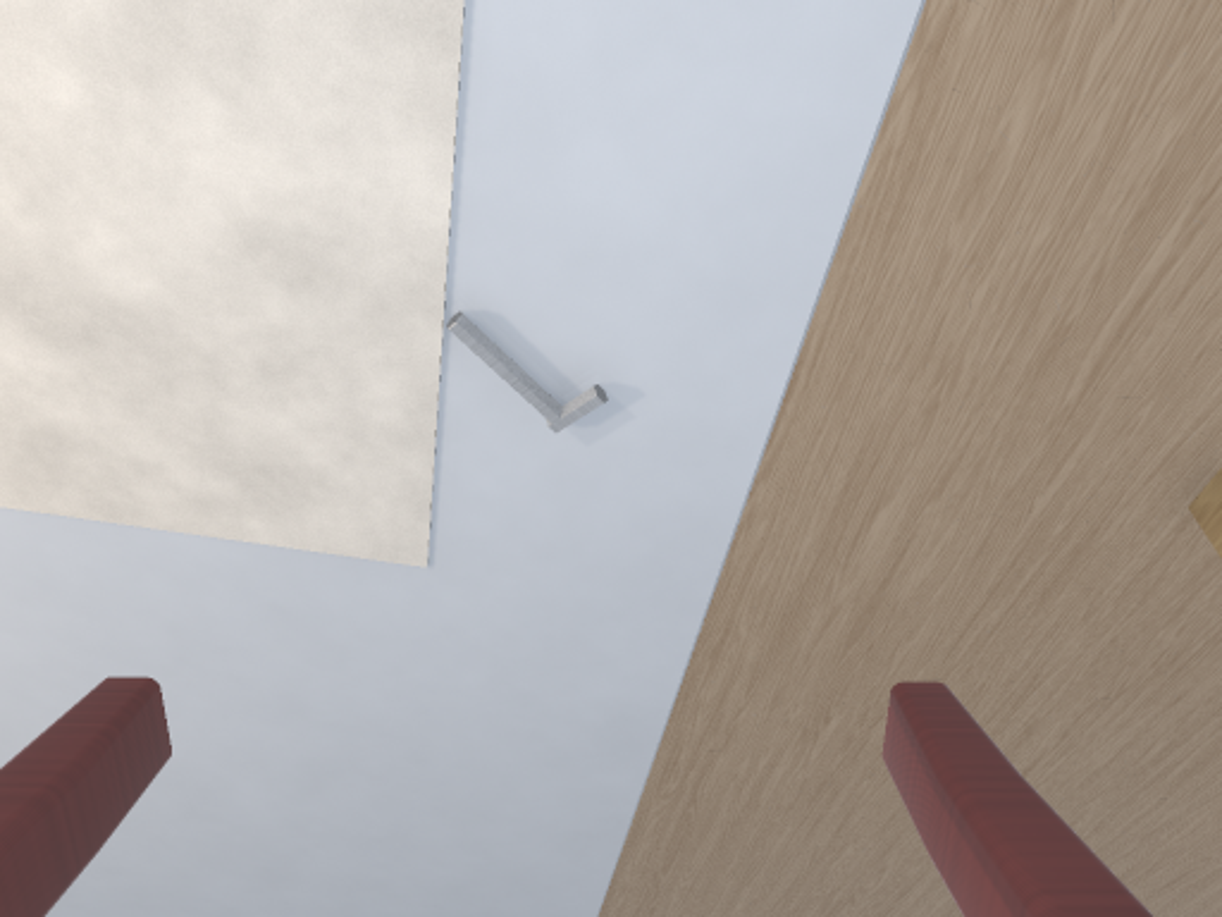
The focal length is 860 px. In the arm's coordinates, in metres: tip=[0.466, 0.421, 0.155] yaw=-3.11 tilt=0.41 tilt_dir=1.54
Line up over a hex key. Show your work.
Hex key: at (523, 380)
Going straight down, the gripper lands at: (597, 105)
Error right in the picture ≈ -0.029 m
Error up in the picture ≈ -0.109 m
Picture right, in the arm's axes = (cos(yaw), sin(yaw)) = (cos(-3.11), sin(-3.11)) = (-1.000, -0.032)
Picture up, in the arm's axes = (-sin(yaw), cos(yaw)) = (0.032, -1.000)
Move = error right × picture right + error up × picture up = -0.029 × (-1.000, -0.032) + (-0.109) × (0.032, -1.000) = (0.026, 0.110) m
Target = tip + move = (0.466, 0.421) + (0.026, 0.110) = (0.492, 0.531) m
Distance to move = √(0.026² + 0.110²) = 0.113 m
Already lined up (within 0.02 m)? 0.113 ≥ 0.02, so no
